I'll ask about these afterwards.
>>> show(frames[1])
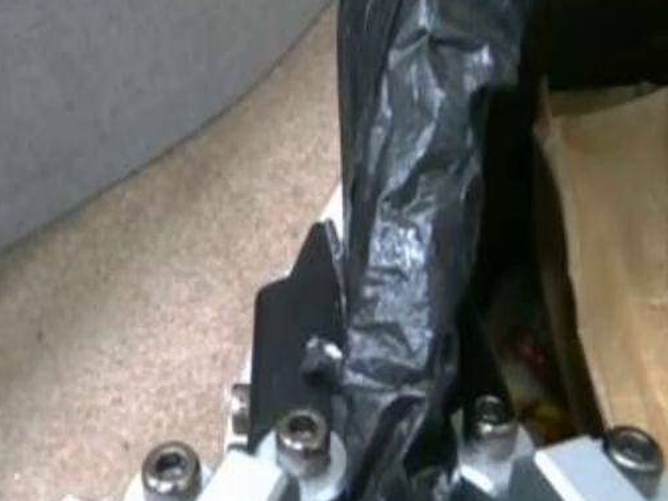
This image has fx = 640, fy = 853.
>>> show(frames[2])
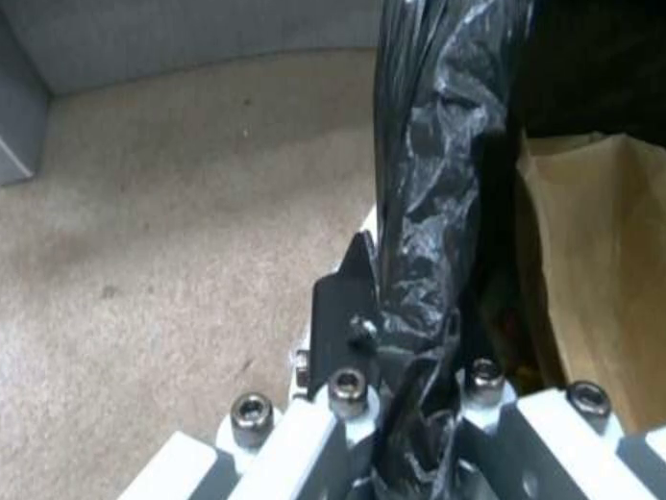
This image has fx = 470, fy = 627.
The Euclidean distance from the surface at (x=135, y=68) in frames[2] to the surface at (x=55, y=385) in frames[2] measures 33.9 cm.
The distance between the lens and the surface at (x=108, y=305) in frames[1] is 45.9 cm.
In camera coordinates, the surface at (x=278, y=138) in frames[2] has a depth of 58.4 cm.
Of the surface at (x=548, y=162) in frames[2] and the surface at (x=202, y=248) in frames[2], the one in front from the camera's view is the surface at (x=548, y=162) in frames[2].
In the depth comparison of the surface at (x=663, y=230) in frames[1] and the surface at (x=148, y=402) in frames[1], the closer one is the surface at (x=663, y=230) in frames[1].
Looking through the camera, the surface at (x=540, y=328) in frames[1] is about 22.3 cm away.
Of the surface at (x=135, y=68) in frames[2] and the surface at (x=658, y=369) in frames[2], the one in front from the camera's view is the surface at (x=658, y=369) in frames[2].
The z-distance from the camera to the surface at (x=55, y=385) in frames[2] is 46.0 cm.
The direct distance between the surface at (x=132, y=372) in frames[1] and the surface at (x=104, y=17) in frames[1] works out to 18.6 cm.
